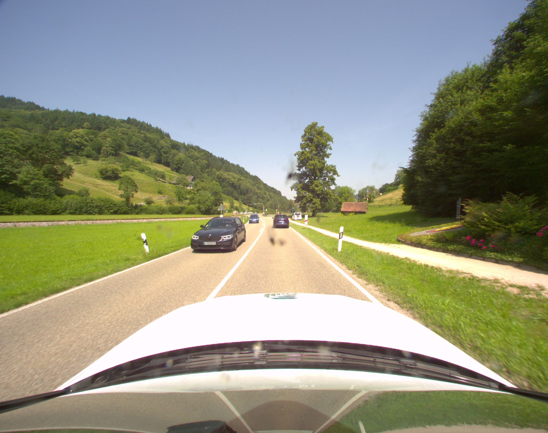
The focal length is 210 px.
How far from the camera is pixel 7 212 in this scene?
160 ft

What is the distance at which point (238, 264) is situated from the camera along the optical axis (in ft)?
21.4

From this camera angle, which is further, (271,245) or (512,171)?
(512,171)

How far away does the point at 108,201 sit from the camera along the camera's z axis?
2770 inches

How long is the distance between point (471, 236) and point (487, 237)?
53.3 inches

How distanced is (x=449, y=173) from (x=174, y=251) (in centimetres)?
1991

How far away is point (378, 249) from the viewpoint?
904 centimetres

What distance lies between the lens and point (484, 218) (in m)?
7.07

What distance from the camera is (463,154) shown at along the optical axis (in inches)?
615

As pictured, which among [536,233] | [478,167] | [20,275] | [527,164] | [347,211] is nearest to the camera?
[536,233]

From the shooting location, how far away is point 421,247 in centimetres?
950

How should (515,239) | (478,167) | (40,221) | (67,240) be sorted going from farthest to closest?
(40,221)
(67,240)
(478,167)
(515,239)

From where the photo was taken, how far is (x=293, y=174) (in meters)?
65.0

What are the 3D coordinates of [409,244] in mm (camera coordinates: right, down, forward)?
(6785, 1510, 10558)

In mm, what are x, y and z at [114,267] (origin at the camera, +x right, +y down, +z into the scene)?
(-4948, 1556, 6192)

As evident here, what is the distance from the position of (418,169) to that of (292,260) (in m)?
19.0

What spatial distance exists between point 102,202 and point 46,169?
33320 mm

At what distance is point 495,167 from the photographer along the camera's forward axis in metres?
13.6

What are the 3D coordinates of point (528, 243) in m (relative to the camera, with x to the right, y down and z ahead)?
(7.38, 0.81, 6.04)

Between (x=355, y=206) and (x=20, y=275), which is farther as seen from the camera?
(x=355, y=206)

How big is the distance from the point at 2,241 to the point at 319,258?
24881 millimetres

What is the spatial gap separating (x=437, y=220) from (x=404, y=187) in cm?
1150

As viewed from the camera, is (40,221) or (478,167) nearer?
(478,167)
